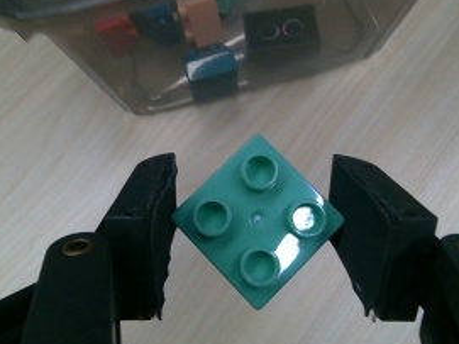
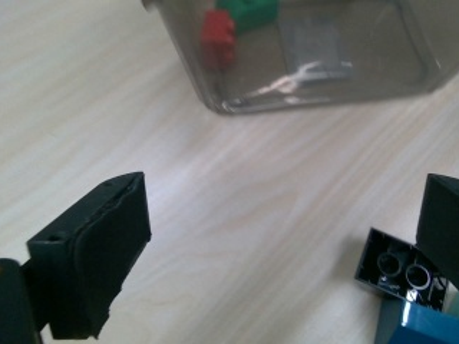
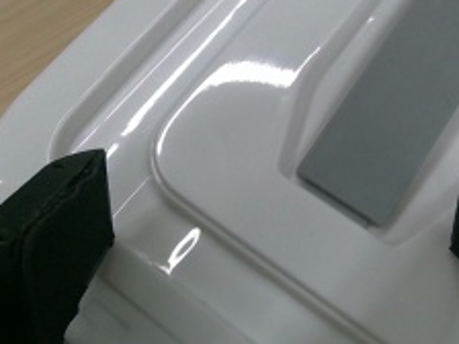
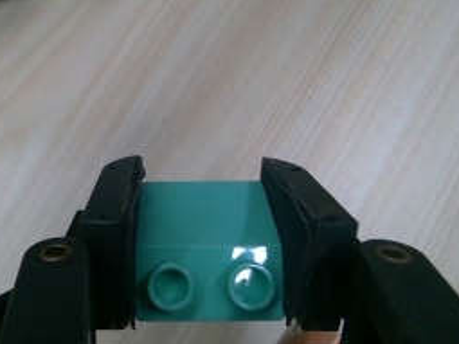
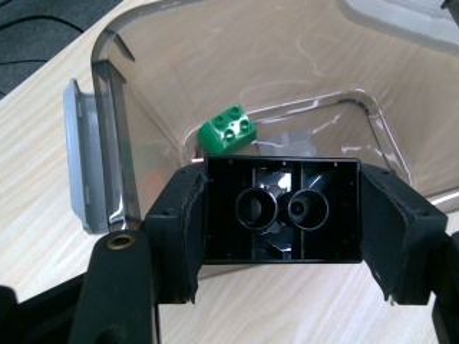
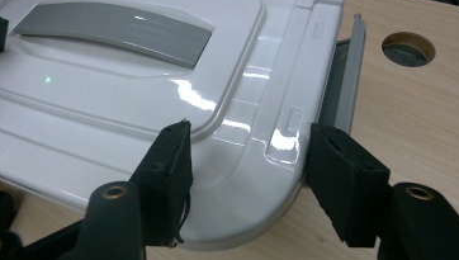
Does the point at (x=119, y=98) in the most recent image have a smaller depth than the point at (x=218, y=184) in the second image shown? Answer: Yes
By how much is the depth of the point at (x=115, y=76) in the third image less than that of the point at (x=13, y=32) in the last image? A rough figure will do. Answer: 2 inches
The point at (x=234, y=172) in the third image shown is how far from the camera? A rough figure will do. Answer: 5 inches
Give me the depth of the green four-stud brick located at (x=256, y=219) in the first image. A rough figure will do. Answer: 4 inches
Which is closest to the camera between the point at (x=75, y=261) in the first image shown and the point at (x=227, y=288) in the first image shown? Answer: The point at (x=75, y=261) in the first image shown
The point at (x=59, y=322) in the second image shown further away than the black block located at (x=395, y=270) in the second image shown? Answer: No
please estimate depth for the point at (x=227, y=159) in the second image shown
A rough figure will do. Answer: 9 inches
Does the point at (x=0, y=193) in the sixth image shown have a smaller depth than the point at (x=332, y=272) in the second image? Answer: No
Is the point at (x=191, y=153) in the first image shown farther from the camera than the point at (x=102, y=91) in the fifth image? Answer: Yes
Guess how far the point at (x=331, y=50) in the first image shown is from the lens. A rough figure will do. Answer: 9 inches
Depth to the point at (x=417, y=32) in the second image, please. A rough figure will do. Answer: 10 inches
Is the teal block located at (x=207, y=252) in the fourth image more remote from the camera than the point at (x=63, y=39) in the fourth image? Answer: No
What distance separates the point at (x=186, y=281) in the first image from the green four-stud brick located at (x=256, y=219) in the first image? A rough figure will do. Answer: 6 inches
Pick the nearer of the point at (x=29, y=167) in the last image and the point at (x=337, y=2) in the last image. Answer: The point at (x=29, y=167) in the last image
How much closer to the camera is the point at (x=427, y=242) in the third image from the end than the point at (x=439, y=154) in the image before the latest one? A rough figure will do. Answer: 4 inches
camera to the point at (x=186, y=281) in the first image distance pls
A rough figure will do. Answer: 9 inches
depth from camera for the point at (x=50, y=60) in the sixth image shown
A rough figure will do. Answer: 6 inches
